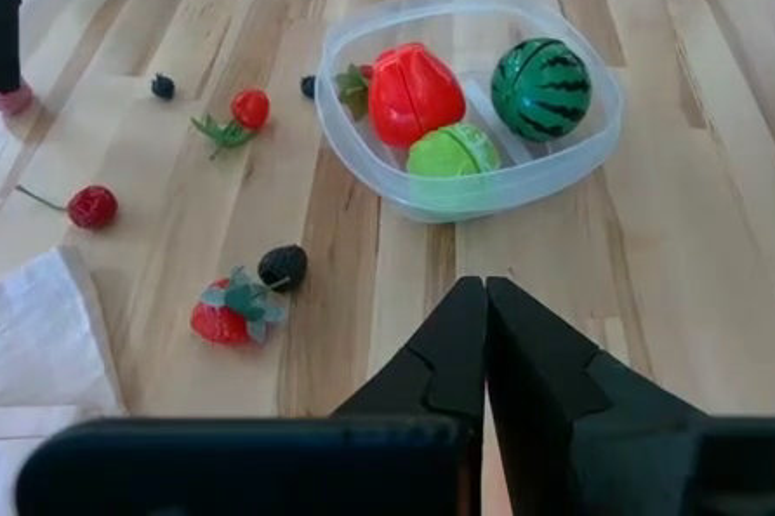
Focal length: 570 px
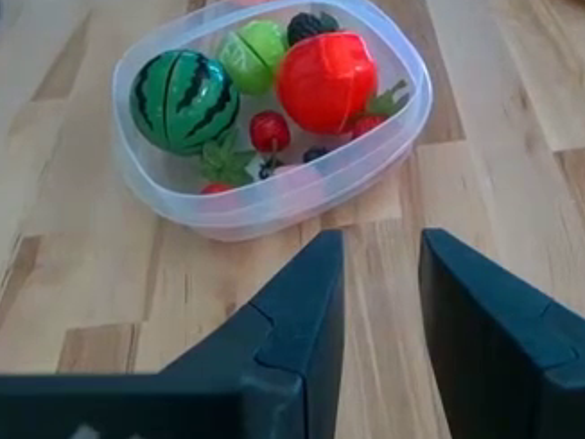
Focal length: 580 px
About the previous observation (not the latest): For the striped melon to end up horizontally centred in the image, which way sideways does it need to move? Left.
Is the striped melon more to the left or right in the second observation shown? Left.
